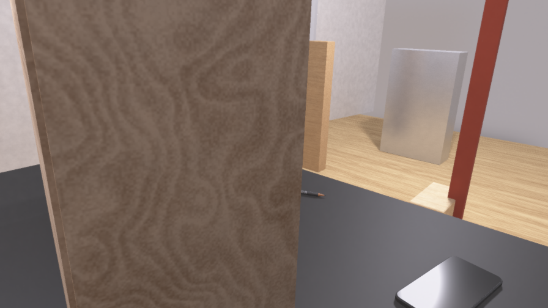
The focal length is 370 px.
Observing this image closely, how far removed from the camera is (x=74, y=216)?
0.675 feet

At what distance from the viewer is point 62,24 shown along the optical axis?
0.584 feet

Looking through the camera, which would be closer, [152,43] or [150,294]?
[152,43]

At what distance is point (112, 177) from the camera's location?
0.211m

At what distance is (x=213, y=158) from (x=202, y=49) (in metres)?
0.069

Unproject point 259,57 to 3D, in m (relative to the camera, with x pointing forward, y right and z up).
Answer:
(0.242, -0.009, 0.063)

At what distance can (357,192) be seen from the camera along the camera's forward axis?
0.818 m

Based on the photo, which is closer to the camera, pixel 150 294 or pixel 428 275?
pixel 150 294

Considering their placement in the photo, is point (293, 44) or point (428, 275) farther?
point (428, 275)

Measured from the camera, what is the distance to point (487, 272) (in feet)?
1.773

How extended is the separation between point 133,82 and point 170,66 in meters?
0.022

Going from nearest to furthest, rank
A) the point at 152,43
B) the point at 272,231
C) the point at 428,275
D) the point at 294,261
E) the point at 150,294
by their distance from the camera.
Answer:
the point at 152,43
the point at 150,294
the point at 272,231
the point at 294,261
the point at 428,275

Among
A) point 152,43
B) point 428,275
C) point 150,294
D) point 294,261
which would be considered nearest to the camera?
point 152,43

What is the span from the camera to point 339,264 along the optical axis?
564 millimetres

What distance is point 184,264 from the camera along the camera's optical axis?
25.5cm

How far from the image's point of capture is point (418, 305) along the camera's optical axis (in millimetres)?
472

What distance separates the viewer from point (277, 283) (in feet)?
1.024

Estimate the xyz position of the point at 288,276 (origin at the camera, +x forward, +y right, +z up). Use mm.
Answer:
(317, 12, -104)

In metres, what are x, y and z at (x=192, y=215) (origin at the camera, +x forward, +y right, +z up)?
(0.248, -0.054, -0.041)

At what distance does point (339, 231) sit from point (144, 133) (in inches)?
19.84

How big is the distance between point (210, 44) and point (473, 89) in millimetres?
1907

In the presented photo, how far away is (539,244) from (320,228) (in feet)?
1.216
